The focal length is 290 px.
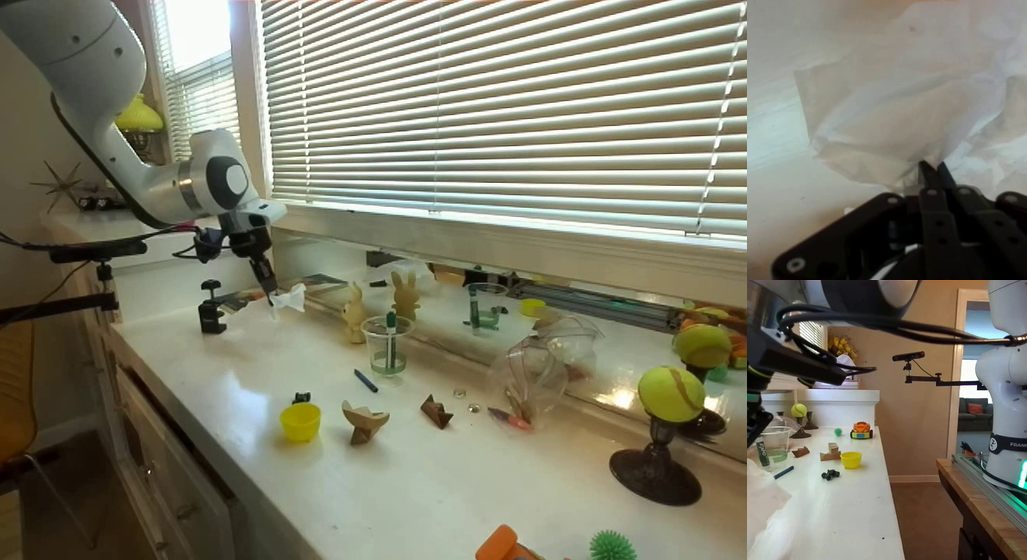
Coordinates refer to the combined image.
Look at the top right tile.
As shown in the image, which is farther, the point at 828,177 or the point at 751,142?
the point at 828,177

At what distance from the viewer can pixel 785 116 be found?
252 millimetres

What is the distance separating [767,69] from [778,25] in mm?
37

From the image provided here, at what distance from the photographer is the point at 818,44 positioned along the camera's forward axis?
0.720ft

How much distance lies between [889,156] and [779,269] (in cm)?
9.8

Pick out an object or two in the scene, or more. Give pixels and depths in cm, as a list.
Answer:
- paper towel (904, 116): 16.4 cm

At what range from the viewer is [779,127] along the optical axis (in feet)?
0.847

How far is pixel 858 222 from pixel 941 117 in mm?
82

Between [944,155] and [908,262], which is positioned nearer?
[908,262]

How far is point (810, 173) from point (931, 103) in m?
0.176

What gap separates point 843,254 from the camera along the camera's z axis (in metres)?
0.091

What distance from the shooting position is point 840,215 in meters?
0.333

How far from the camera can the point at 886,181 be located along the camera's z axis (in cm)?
17.2

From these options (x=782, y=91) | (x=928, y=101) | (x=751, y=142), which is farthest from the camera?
(x=751, y=142)

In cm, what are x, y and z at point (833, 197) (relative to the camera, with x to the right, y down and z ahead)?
(-6.0, 6.4, 31.6)

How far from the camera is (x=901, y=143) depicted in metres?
0.166

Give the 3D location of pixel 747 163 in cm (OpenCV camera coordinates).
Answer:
(-13.7, 2.3, 27.7)

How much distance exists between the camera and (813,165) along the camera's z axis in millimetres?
286
